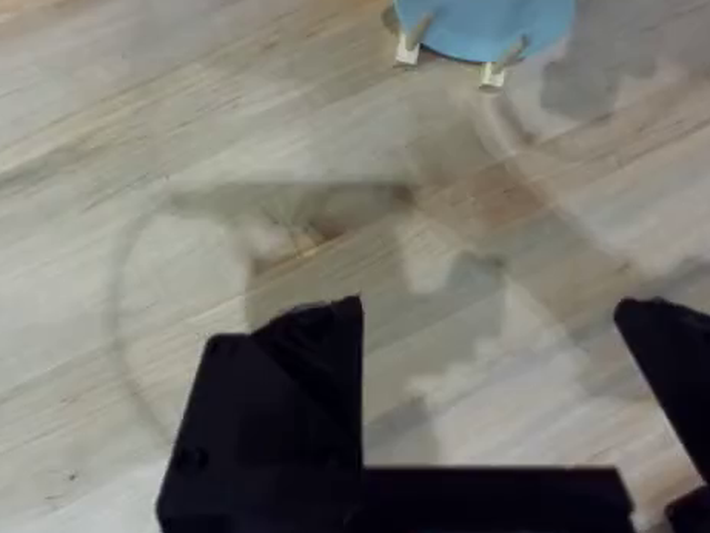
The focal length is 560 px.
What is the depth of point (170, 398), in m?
0.408
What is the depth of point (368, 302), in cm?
42.6
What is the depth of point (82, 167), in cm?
39.3
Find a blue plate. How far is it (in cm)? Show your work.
Pixel: (485, 17)
Opposite edges: (405, 24), (570, 24)
Size in the image = 570 - 405 = 165 px
True size: about 10.8 cm
Depth = focal length * true size / size in the image = 560 * 10.8 / 165 = 36.7 cm
